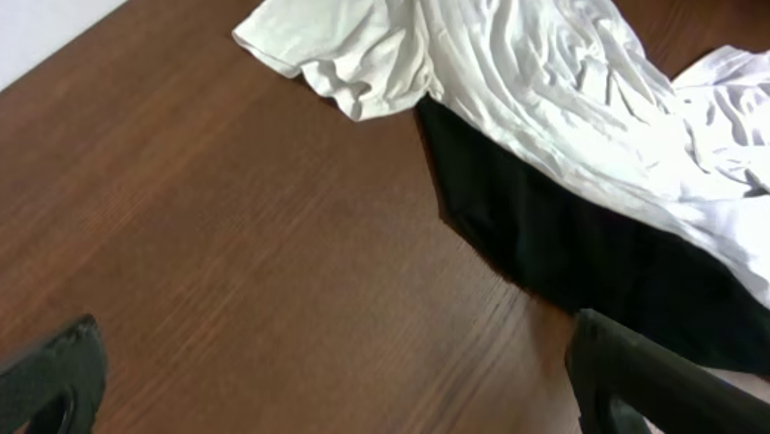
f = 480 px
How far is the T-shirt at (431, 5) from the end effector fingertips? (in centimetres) 40.0
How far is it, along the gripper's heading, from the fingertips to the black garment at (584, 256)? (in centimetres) 23.0
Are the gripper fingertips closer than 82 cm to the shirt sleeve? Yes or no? yes
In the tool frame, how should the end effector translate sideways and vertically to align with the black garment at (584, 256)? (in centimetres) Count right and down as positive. (+19.0, +15.0)
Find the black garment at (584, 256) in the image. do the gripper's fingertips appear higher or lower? lower
